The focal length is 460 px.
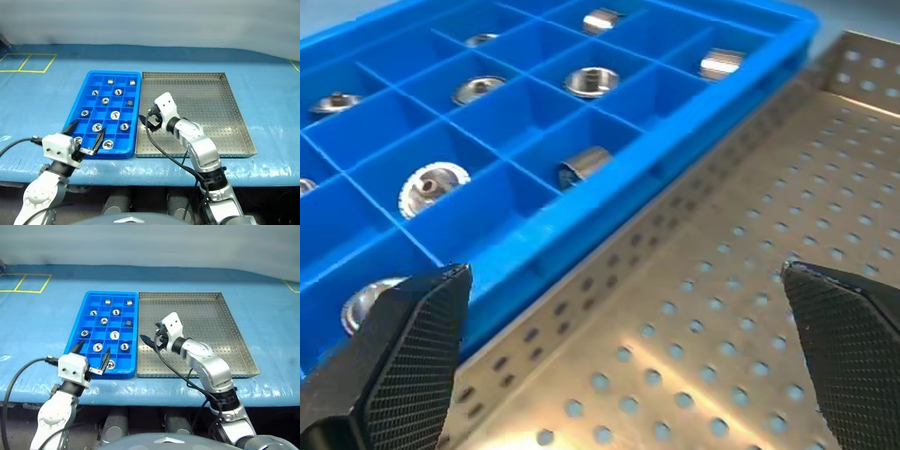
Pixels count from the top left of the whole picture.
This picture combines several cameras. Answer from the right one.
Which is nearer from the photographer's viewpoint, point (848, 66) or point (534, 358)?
point (534, 358)

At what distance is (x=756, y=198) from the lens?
0.266m

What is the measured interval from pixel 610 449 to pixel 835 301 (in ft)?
0.405

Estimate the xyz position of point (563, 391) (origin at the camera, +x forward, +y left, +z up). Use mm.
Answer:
(191, 15, -69)

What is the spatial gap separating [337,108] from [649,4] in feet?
0.697

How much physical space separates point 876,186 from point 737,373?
0.151 meters

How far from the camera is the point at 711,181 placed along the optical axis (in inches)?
9.75

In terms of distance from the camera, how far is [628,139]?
0.780 feet

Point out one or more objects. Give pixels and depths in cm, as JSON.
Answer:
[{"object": "darker roller", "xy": [582, 161], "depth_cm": 23.8}]

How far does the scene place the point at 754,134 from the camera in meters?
0.267

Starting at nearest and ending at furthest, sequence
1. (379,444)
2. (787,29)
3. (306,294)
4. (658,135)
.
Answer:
1. (379,444)
2. (306,294)
3. (658,135)
4. (787,29)

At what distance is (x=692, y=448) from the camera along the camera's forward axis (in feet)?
0.581

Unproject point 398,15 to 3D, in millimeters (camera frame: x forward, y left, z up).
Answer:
(287, 129, 134)

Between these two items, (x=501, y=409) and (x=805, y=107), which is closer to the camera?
(x=501, y=409)

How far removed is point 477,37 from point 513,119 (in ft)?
0.298

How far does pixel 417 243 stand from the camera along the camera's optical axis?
191mm

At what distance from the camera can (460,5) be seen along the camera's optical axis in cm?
31.8

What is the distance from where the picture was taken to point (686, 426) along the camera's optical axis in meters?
0.183
